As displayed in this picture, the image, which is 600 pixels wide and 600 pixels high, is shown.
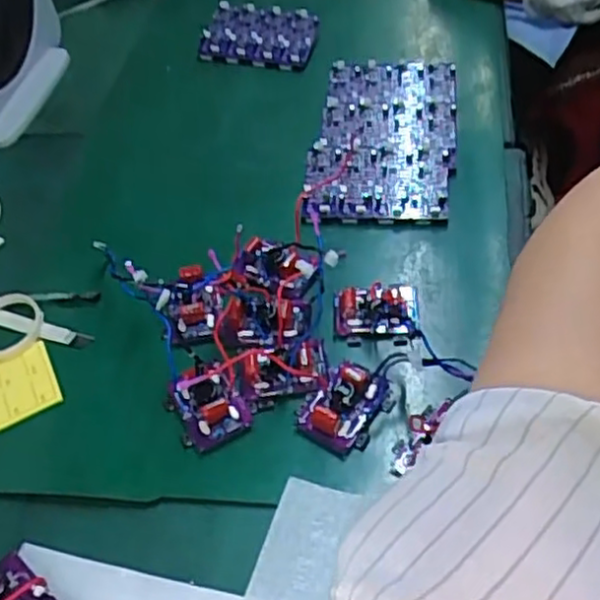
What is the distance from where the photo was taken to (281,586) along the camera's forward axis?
64.6cm

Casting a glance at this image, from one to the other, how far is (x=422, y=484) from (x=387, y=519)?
0.59 inches

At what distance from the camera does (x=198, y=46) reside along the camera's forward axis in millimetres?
1236

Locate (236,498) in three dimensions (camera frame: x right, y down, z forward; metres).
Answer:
(-0.063, 0.197, 0.716)

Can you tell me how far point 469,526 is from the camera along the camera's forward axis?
7.66 inches

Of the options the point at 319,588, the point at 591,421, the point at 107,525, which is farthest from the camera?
the point at 107,525

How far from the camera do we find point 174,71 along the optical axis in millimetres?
1206

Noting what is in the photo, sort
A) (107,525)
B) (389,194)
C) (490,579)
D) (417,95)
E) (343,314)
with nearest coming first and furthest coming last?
1. (490,579)
2. (107,525)
3. (343,314)
4. (389,194)
5. (417,95)

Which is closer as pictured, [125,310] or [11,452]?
[11,452]

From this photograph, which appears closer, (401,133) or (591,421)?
(591,421)

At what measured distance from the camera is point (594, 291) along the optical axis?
0.313 metres

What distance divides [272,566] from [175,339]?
0.962 feet

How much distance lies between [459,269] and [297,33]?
54.3 cm

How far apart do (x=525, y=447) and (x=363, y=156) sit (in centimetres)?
80.4

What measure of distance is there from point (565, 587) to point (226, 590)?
53.6 cm

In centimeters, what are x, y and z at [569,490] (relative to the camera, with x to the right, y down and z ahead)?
(7.4, 5.2, 19.6)

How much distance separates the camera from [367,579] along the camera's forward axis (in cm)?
19.7

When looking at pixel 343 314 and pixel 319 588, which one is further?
pixel 343 314

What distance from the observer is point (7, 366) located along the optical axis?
0.850 meters

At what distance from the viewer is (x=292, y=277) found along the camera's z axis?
2.862ft

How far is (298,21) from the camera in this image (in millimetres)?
1186

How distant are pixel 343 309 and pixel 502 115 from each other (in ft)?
1.539

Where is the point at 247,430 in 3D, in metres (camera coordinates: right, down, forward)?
(-0.055, 0.137, 0.759)
